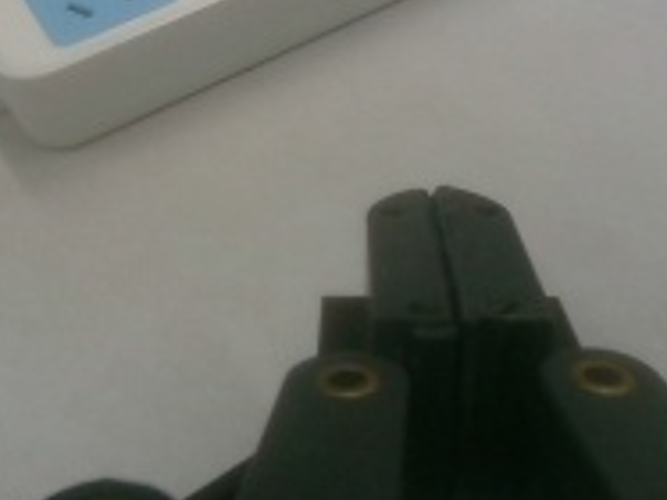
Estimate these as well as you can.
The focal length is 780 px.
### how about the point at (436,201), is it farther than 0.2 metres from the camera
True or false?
false

